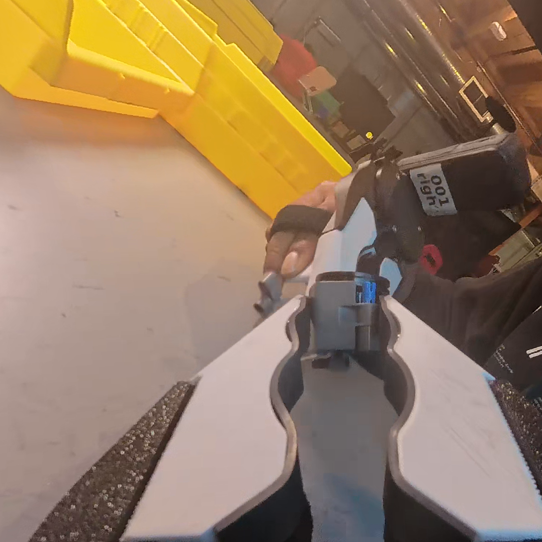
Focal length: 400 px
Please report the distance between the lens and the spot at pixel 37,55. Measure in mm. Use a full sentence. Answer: Measured from the camera, the spot at pixel 37,55 is 320 millimetres away.
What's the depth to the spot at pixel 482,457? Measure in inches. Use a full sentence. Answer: The z-distance from the camera to the spot at pixel 482,457 is 2.5 inches.
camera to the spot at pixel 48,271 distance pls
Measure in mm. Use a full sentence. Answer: The spot at pixel 48,271 sits 223 millimetres from the camera.
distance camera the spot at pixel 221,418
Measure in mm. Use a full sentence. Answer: The spot at pixel 221,418 sits 84 millimetres from the camera.
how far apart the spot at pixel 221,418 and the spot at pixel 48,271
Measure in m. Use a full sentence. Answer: The straight-line distance between the spot at pixel 221,418 and the spot at pixel 48,271 is 0.170 metres.
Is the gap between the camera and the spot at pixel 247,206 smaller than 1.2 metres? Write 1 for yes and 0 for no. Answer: 1
